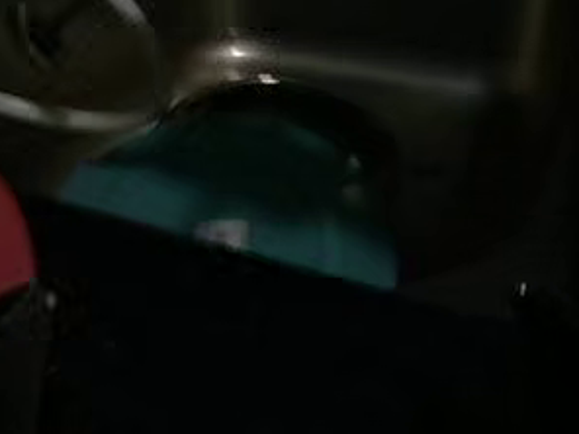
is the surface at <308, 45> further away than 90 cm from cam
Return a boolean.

false

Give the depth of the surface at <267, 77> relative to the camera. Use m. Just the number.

0.667

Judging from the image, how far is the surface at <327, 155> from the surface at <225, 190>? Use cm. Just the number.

7.8

